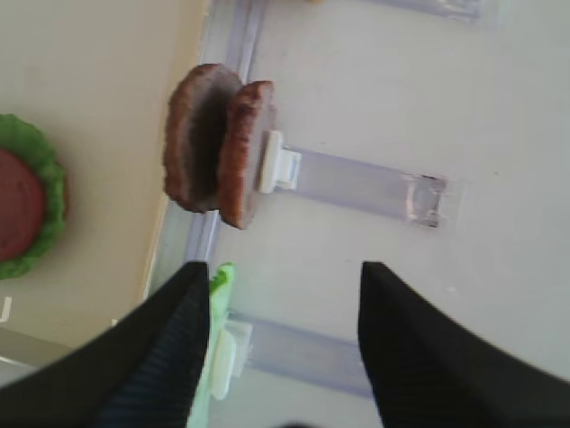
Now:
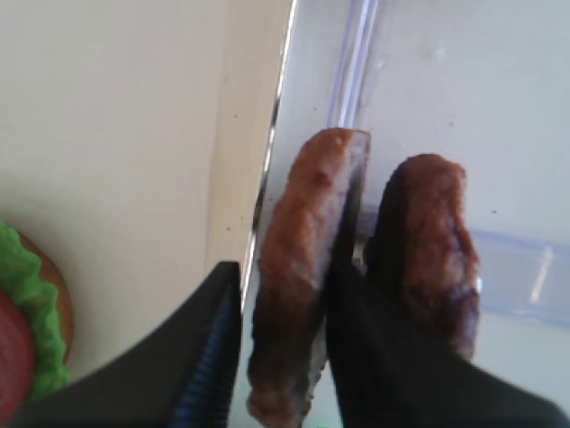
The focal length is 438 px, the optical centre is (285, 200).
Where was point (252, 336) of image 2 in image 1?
[163, 138]
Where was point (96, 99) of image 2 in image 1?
[99, 71]
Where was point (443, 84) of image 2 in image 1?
[291, 69]
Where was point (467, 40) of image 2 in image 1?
[303, 47]
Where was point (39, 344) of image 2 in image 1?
[48, 203]
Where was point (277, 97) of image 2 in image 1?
hidden
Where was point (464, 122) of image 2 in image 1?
[302, 89]
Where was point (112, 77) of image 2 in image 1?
[110, 59]
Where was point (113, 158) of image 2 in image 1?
[105, 104]
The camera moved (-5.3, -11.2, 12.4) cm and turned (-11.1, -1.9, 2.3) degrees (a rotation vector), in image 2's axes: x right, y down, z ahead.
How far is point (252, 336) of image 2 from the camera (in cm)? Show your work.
In image 1: (163, 138)
Lens distortion: small
With the camera's turn undone = (163, 138) rotated by (11.1, 1.9, -2.3) degrees = (169, 54)
Disparity in y = 54 - 336 = -282 px
Pixels from centre = 54 - 200 = -146 px
Depth = (focal length × move down - pixels from centre × move ahead) / disparity = (438 × (-11.2) - (-146) × 12.4) / (-282) = (-4905.6 - (-1810.4)) / (-282) = -3095.2 / (-282) = 11.0 cm
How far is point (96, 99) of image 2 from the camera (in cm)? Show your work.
In image 1: (99, 71)
Lens distortion: small
With the camera's turn undone = (99, 71) rotated by (11.1, 1.9, -2.3) degrees = (95, -17)
Disparity in y = -17 - 99 = -116 px
Pixels from centre = -17 - 200 = -217 px
Depth = (focal length × move down - pixels from centre × move ahead) / disparity = (438 × (-11.2) - (-217) × 12.4) / (-116) = (-4905.6 - (-2690.8)) / (-116) = -2214.8 / (-116) = 19.1 cm
